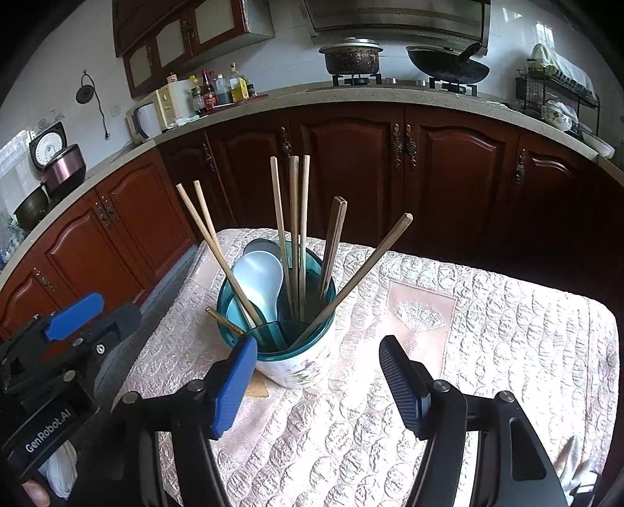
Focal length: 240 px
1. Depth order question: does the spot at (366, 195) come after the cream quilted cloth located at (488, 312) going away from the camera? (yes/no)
Yes.
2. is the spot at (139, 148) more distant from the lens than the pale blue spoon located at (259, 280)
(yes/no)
Yes.
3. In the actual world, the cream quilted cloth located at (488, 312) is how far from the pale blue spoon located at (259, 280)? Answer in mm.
About 307 mm, straight-line.
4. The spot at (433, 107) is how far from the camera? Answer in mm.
Maybe 529 mm.
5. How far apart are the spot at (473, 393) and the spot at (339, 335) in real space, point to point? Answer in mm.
About 201 mm apart.
